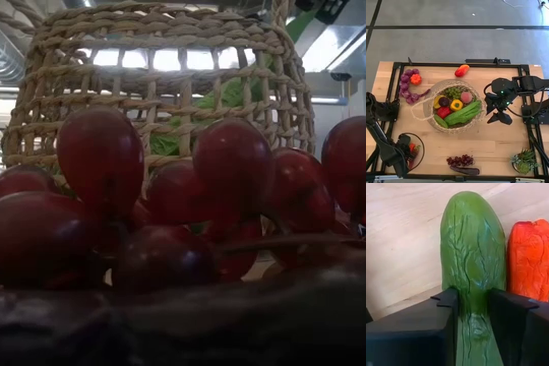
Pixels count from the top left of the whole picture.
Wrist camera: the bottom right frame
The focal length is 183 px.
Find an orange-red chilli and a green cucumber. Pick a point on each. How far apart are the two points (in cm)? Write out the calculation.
Orange-red chilli: at (530, 257), depth: about 10.2 cm
Green cucumber: at (472, 247), depth: about 9.3 cm
Gap in the image plane: about 3.4 cm
Depth gap = 10.2 - 9.3 = 0.9 cm
Straight-line distance = sqrt(gap in the image plane^2 + depth gap^2) = sqrt(3.4^2 + 0.9^2) = 3.5 cm
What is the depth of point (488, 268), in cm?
9.5
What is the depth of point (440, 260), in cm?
13.6
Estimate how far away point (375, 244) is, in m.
0.142
